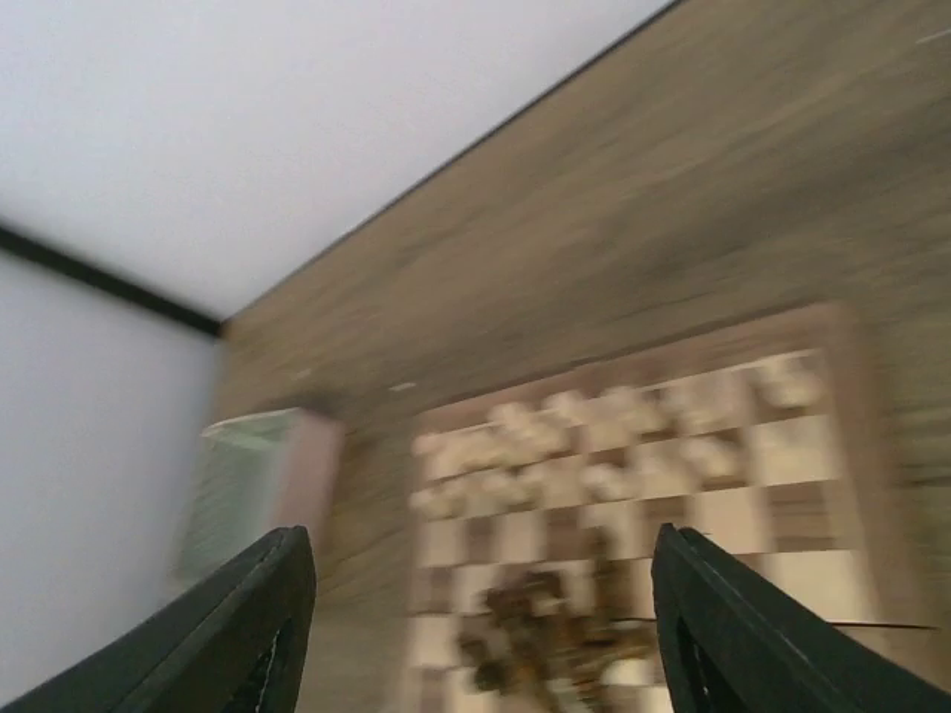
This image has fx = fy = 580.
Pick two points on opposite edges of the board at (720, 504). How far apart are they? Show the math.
Physical span ≈ 28.2 cm
Endpoints: (410, 526), (895, 493)
Span in pixels = √((895 − 410)² + (526 − 493)²) = 486 px
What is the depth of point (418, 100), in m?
0.57
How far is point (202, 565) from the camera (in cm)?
59.9
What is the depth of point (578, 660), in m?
0.28
